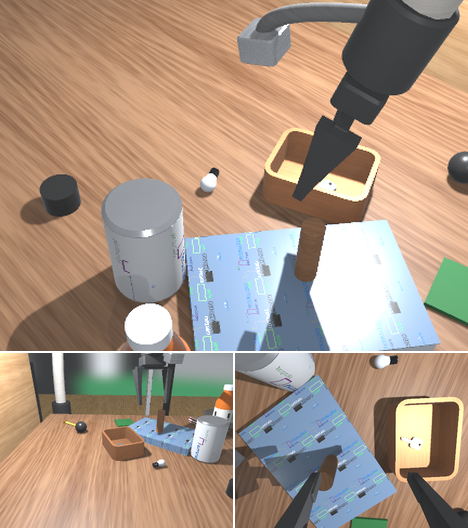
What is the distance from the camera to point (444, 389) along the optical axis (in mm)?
228

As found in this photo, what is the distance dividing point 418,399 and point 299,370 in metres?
0.16

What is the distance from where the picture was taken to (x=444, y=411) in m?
0.22

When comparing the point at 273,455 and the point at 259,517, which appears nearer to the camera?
the point at 273,455

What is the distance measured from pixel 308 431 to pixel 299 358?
0.10 meters

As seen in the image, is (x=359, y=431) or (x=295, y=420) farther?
(x=359, y=431)

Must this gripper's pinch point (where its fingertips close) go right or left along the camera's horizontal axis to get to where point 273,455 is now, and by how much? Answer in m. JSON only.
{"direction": "left", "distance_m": 0.136}

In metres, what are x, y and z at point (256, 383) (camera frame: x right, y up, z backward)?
(-0.154, 0.092, -0.223)

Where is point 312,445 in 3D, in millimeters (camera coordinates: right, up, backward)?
(-62, -7, -219)

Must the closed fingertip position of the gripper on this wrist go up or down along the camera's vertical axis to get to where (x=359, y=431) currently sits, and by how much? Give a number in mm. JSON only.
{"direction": "up", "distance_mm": 46}

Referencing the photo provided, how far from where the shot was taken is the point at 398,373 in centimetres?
22.3

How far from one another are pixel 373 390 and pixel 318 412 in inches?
3.83

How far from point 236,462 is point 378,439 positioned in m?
0.24

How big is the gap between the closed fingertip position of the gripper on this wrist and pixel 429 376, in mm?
204

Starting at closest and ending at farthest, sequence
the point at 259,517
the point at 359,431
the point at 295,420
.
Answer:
the point at 295,420, the point at 359,431, the point at 259,517

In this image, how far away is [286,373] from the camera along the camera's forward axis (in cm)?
15.1

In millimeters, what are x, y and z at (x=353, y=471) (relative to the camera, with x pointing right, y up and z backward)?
(4, -51, -228)

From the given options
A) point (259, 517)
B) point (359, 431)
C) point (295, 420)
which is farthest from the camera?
point (259, 517)

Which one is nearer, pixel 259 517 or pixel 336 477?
pixel 336 477

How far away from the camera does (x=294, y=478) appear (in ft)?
0.75

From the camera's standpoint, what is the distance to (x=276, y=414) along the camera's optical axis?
0.691 ft

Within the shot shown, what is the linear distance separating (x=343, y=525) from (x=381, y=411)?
22.7cm

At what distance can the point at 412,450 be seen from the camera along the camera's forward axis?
24.2 centimetres

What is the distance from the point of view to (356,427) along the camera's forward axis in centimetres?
23.7

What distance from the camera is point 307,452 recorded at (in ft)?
0.72

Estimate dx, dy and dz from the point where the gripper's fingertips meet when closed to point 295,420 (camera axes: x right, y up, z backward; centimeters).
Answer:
(-9.7, 6.1, -9.1)

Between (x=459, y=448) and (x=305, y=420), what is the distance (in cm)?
23.1
